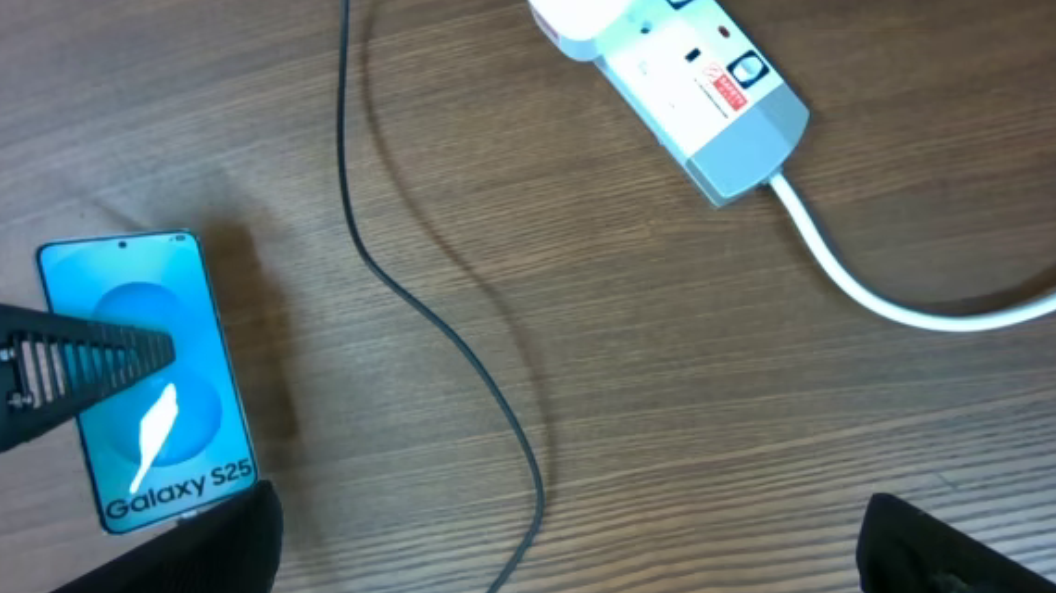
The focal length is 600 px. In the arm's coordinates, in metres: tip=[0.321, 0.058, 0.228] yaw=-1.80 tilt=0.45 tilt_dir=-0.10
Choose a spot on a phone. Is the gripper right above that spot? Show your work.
Phone: pixel (165, 434)
Where the gripper would land: (598, 372)
Error right in the picture ~ -0.218 m
Error up in the picture ~ -0.030 m
Picture right, in the arm's axes = (cos(yaw), sin(yaw)) = (cos(-1.80), sin(-1.80)) = (-0.227, -0.974)
Picture up, in the arm's axes = (-sin(yaw), cos(yaw)) = (0.974, -0.227)
Move = error right * picture right + error up * picture up = -0.218 * (-0.227, -0.974) + (-0.030) * (0.974, -0.227) = (0.020, 0.219) m
New position = tip + move = (0.321, 0.058) + (0.020, 0.219) = (0.341, 0.277) m
Distance to move = sqrt(0.020**2 + 0.219**2) = 0.220 m
Lined up (within 0.02 m)? 0.220 >= 0.02, so no
